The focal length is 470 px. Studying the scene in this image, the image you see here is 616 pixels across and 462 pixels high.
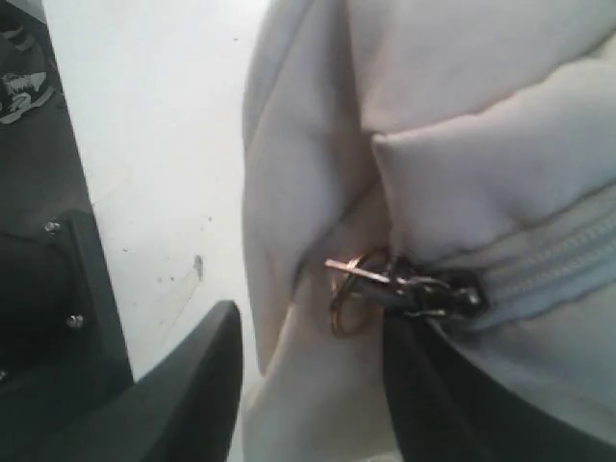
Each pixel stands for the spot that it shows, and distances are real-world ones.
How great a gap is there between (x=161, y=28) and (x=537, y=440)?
392 mm

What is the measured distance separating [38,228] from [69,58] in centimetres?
16.9

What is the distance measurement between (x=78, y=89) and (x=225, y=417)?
38.1cm

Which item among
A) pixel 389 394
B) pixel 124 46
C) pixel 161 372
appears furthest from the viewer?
pixel 124 46

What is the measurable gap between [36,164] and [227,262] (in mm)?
1768

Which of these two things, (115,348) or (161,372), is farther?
(115,348)

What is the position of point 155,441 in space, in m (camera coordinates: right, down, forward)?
(-0.019, 0.030, 0.062)

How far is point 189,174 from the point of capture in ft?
1.083

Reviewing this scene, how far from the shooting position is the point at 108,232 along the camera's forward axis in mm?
347

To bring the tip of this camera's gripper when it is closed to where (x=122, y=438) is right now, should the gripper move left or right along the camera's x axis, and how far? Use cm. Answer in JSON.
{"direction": "left", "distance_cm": 2.6}

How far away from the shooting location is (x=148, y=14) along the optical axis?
0.392m

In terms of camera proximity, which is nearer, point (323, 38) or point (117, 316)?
point (323, 38)

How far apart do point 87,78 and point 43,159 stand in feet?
5.139

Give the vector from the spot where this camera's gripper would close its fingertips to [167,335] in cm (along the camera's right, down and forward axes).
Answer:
(-8.9, 4.5, 18.2)

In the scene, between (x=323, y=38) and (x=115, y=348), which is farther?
(x=115, y=348)

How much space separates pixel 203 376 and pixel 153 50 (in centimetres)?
35.1

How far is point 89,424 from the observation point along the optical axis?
0.066 metres

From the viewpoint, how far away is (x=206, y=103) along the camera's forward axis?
34.0 cm

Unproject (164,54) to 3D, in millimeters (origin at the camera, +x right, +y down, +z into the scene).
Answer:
(-111, -122, 372)

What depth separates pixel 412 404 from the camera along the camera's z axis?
0.298ft

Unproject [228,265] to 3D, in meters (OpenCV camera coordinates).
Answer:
(-0.049, 0.034, 0.297)

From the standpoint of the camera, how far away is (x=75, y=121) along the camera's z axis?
396 millimetres

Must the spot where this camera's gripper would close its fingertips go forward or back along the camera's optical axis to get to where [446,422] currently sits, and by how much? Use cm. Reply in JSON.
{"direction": "back", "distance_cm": 4.9}

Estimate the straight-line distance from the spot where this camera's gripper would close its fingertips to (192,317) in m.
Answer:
0.195

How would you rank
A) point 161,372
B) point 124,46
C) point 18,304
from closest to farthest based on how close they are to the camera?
point 161,372 → point 18,304 → point 124,46

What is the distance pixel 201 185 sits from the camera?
323 mm

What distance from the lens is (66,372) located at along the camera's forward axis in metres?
0.304
